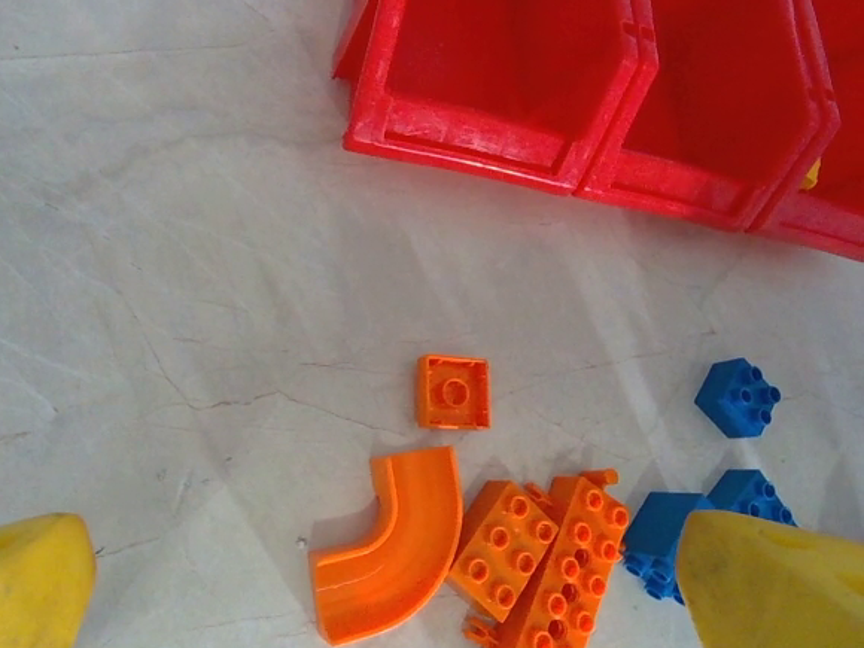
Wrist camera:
How wide is one of the orange legos from the gripper's point of view?
1) 0.033 m 2) 0.007 m 3) 0.073 m 4) 0.015 m
-> 1) 0.033 m
Could you tell me how long one of the orange legos is in the real world?
1) 0.050 m 2) 0.024 m 3) 0.011 m 4) 0.005 m
-> 1) 0.050 m
Find the depth of the orange legos.
1) 0.084 m 2) 0.144 m 3) 0.246 m 4) 0.049 m
-> 3) 0.246 m
